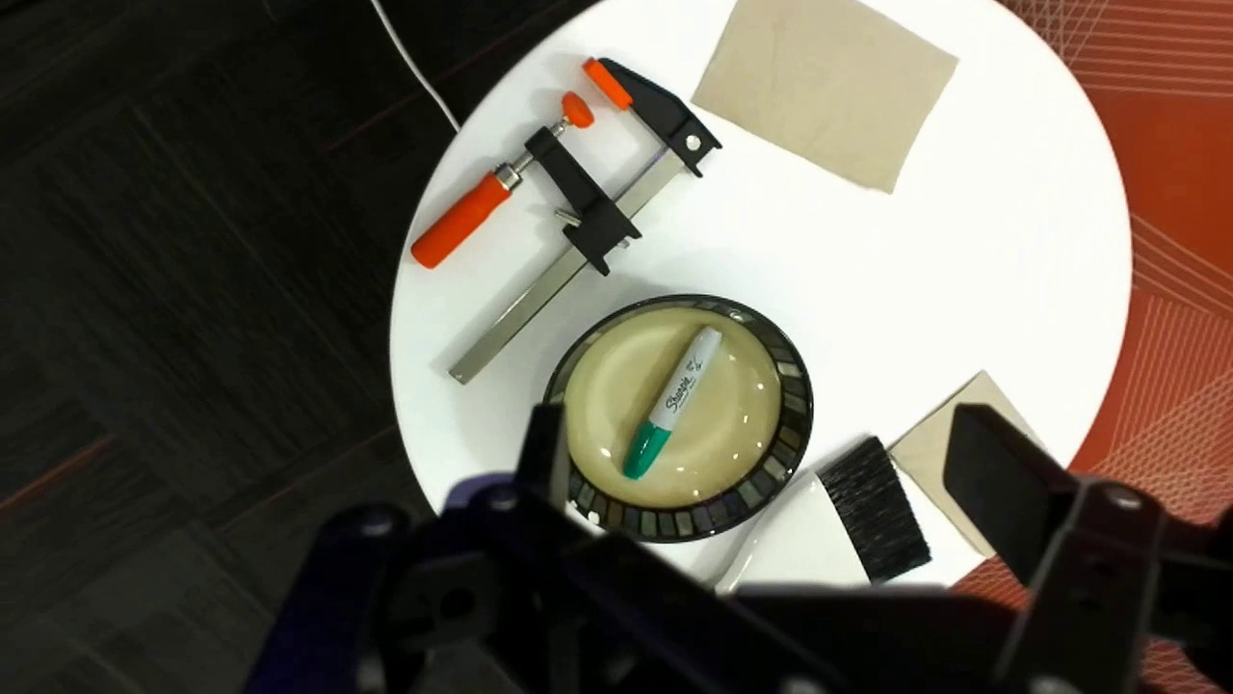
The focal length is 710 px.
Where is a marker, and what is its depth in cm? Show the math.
Location: (657, 427)
Opposite edges: (629, 476), (712, 327)
Span in pixels = √((712 − 629)² + (476 − 327)²) = 171 px
Actual span ≈ 13.0 cm
Depth = focal length × actual span ÷ span in pixels = 710 × 13.0 ÷ 171 = 54.0 cm
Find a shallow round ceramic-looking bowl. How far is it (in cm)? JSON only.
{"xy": [721, 470], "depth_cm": 56.5}
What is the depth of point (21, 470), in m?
1.25
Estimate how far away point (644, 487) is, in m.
0.56
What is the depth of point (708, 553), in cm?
62.3
